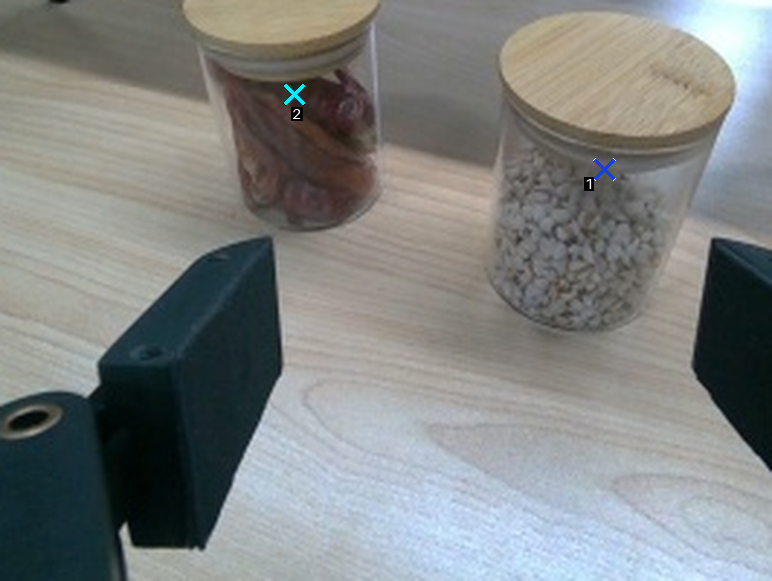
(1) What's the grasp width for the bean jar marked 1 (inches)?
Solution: 2.3 inches
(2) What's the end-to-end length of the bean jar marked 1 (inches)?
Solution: 4.1 inches
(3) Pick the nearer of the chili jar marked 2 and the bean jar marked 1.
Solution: the bean jar
